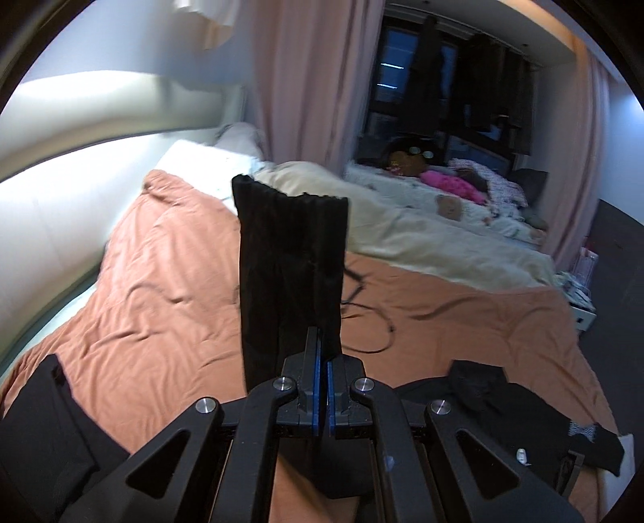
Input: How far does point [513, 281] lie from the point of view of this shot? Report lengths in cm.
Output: The camera is 71.8 centimetres from point [513, 281].
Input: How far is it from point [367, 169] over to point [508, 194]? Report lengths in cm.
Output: ~99.0 centimetres
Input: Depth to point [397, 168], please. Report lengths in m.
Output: Roughly 1.495 metres from the viewpoint.
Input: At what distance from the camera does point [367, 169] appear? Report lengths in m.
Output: Estimated at 1.447 metres.
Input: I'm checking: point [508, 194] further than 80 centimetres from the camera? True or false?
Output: True.
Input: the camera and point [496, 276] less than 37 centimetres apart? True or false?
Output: False.
